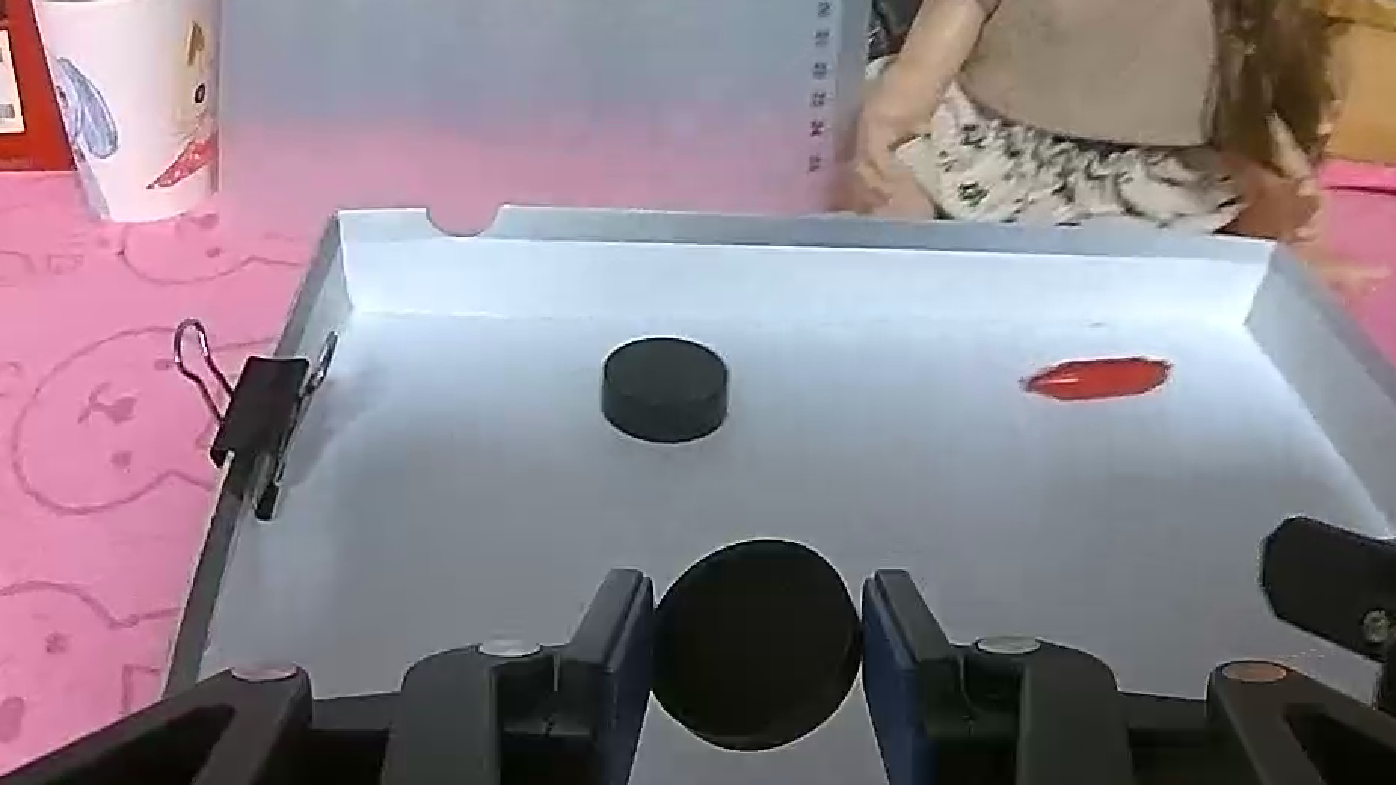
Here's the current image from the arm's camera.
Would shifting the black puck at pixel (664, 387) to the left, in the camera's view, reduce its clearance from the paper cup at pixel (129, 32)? yes
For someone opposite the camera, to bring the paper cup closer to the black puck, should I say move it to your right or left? left
